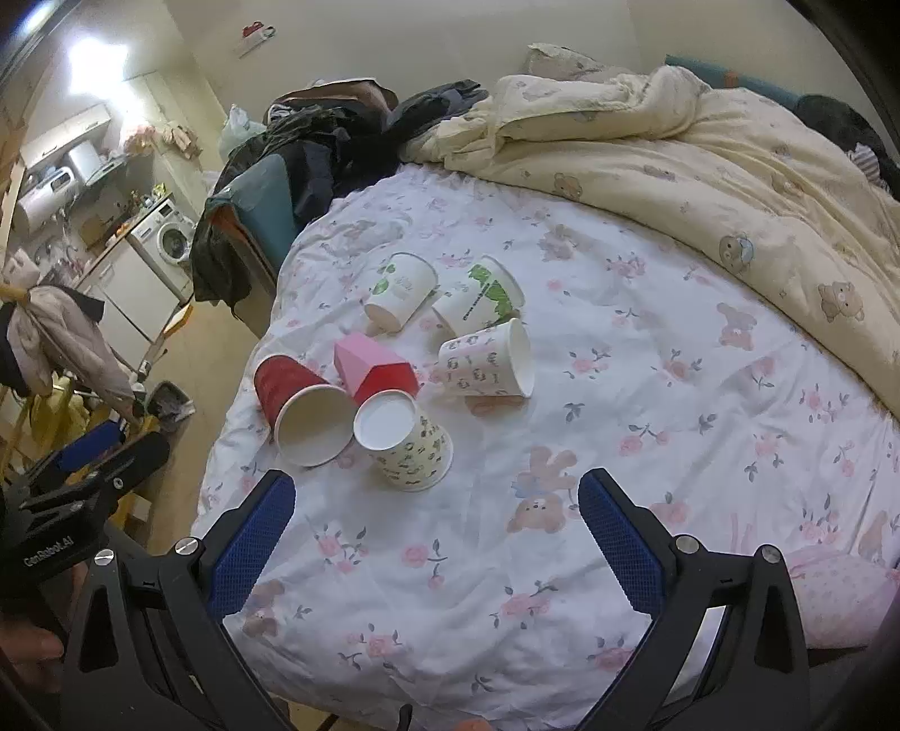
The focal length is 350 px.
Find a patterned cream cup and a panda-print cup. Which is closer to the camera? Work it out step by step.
Patterned cream cup: pixel (489, 295), depth ≈ 33.9 cm
Panda-print cup: pixel (492, 361), depth ≈ 27.8 cm
Compare the depths: 27.8 < 33.9
Closer to the camera: panda-print cup
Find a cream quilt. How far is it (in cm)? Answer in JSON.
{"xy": [598, 148], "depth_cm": 42.6}
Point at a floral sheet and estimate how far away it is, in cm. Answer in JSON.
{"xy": [470, 598], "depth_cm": 21.0}
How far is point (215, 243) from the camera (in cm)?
74.3
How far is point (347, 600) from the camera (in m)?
0.228
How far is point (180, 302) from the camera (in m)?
2.196
